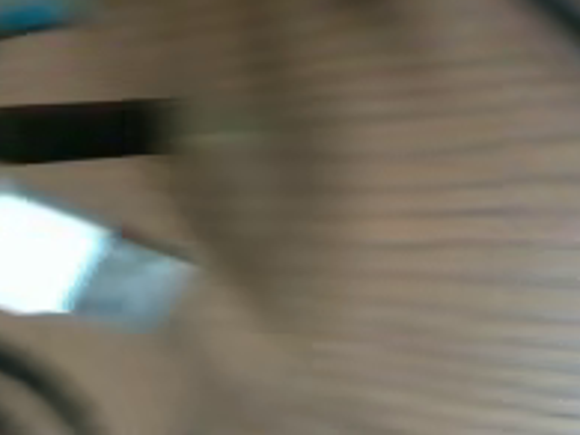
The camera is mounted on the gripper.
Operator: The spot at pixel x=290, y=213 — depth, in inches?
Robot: about 7.0 inches
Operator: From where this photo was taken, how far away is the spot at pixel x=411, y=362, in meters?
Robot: about 0.164 meters
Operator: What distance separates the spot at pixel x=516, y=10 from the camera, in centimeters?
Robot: about 13.6 centimeters
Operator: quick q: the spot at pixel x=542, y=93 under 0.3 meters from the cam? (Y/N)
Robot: Y
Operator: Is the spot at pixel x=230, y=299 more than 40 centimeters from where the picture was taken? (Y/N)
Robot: N
